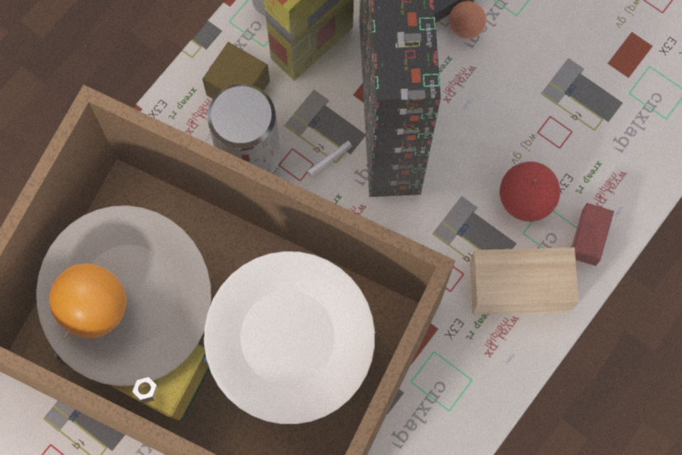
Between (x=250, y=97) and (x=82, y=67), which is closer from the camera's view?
(x=250, y=97)

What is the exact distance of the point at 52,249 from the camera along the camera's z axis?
4.167 ft

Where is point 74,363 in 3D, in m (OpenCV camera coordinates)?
(-0.248, 0.126, 1.267)

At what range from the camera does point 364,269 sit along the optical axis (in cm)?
135.7

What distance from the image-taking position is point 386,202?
1.41 metres

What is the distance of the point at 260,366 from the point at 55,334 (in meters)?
0.20

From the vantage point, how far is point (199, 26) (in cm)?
222.6

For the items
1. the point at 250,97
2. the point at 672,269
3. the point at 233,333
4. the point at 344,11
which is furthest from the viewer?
the point at 672,269

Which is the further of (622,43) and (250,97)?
(622,43)

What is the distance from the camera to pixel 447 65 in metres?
1.45

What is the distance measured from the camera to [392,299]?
1.38m

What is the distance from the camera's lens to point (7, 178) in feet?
7.07

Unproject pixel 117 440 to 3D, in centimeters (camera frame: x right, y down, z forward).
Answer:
(-22.0, 21.0, 134.5)

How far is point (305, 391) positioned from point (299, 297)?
0.09 meters

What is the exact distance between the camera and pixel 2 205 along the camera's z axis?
2.14 meters

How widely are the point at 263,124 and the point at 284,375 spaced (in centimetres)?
24.3

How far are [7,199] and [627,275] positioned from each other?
978 millimetres
